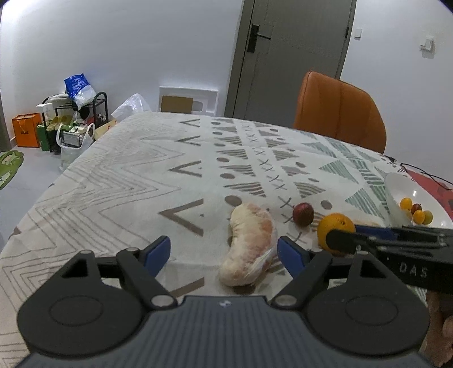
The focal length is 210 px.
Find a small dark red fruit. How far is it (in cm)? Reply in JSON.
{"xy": [302, 212], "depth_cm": 21.1}
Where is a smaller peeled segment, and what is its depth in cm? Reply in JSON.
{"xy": [250, 254], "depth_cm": 16.0}
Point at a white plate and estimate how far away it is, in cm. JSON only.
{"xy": [400, 187], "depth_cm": 29.5}
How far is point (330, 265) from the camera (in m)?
0.084
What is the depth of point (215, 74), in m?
1.417
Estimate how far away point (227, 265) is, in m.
0.154
